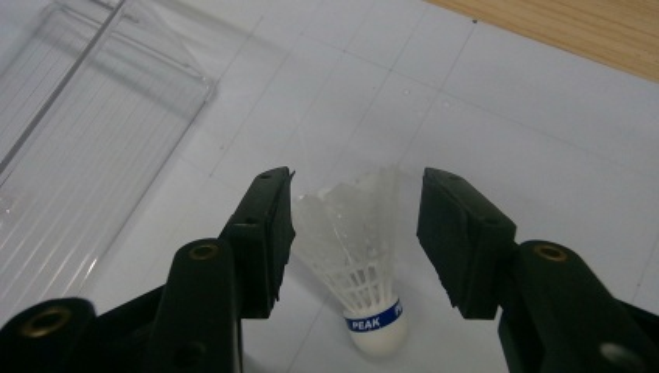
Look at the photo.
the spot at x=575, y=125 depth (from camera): 173 mm
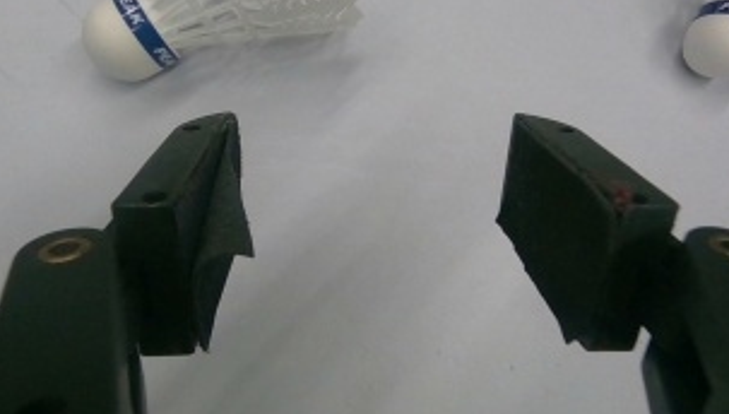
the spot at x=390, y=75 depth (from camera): 183 mm
